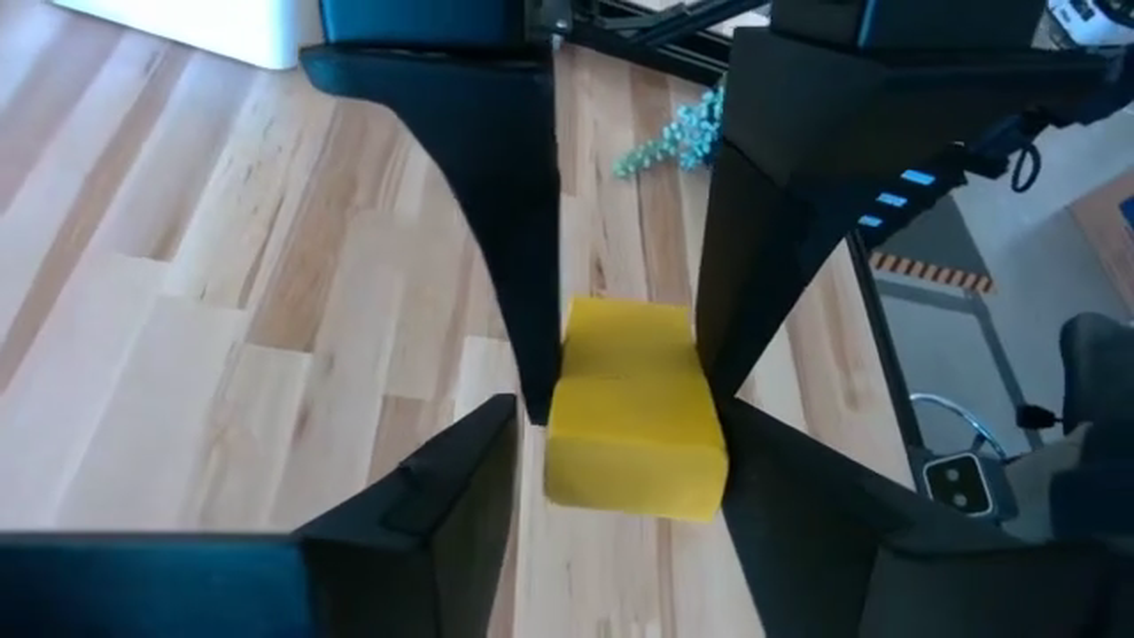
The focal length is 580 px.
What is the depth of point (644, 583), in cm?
34.3
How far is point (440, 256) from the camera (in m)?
0.408
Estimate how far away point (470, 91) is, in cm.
7.1
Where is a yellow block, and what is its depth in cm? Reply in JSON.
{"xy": [635, 461], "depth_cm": 9.5}
